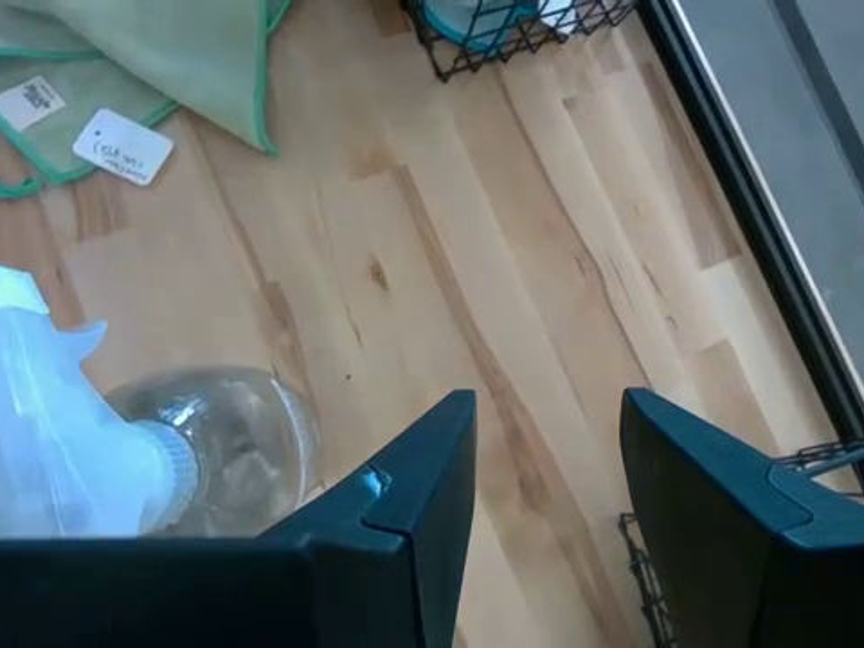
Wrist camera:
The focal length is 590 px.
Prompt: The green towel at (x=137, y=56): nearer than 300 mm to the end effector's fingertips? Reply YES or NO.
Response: NO

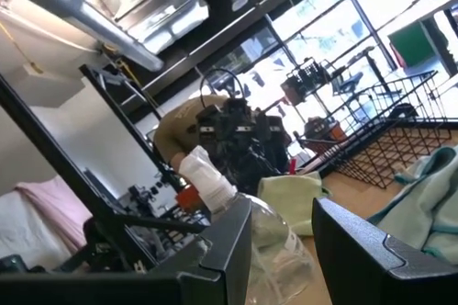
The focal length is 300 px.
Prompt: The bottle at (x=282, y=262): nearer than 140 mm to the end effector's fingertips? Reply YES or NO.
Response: NO

